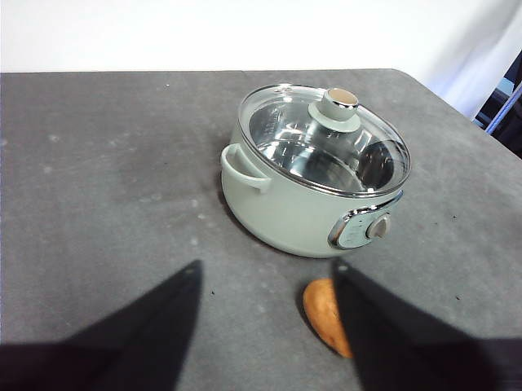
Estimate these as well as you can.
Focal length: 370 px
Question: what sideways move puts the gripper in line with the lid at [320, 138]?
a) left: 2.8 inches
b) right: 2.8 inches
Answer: b

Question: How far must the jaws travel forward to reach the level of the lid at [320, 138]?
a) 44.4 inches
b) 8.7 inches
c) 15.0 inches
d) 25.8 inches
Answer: c

